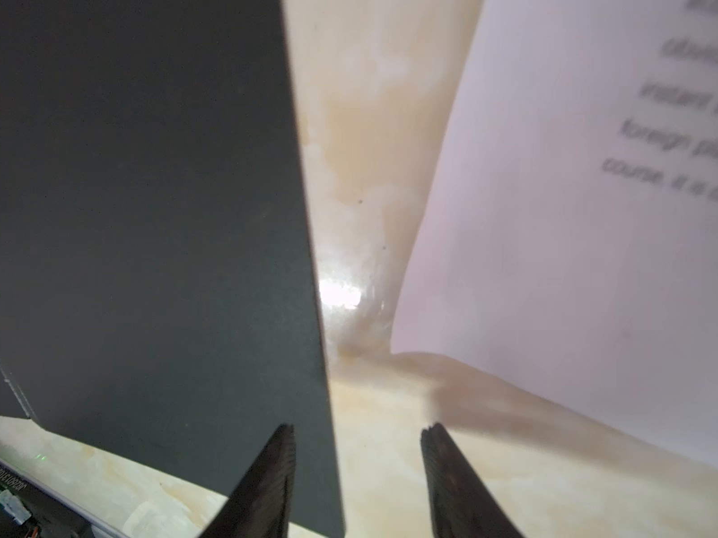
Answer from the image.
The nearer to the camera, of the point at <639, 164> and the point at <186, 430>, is the point at <639, 164>.
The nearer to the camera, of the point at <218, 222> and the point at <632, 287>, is the point at <632, 287>.
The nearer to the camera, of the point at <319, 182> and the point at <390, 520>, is the point at <319, 182>.
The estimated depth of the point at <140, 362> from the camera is 14.7 centimeters.
